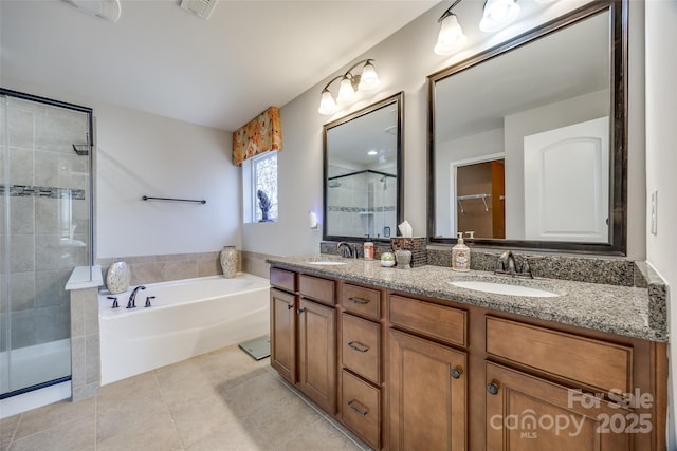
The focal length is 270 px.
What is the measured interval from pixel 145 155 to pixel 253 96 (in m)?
1.46

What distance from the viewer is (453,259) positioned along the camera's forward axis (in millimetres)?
1436

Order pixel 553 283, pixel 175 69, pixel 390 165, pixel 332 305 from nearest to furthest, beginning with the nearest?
pixel 553 283 → pixel 332 305 → pixel 390 165 → pixel 175 69

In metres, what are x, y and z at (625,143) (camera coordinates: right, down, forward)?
(1.11, -0.32, 1.03)

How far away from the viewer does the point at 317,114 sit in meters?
2.50

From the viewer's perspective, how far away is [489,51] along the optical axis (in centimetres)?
140

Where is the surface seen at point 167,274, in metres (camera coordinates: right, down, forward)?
(-2.04, 0.58, 3.19)

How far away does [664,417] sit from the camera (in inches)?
23.7

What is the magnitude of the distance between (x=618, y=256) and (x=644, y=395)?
64 cm

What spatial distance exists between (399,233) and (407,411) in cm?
102

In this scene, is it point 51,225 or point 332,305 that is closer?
point 332,305

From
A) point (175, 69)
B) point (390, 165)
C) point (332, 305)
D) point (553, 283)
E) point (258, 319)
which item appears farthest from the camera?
point (258, 319)

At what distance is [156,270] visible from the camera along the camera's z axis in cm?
311

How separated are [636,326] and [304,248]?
91.2 inches

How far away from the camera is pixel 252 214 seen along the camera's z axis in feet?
12.3

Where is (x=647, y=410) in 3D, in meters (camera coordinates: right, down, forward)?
(0.71, 0.42, 0.61)

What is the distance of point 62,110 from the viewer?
2.20m

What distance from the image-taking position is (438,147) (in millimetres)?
1622

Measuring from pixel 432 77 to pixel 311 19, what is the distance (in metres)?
0.86

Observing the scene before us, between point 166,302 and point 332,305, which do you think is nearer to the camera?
point 332,305

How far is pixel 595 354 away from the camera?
0.68 m

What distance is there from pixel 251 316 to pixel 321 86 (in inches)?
92.7

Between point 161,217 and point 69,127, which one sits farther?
point 161,217
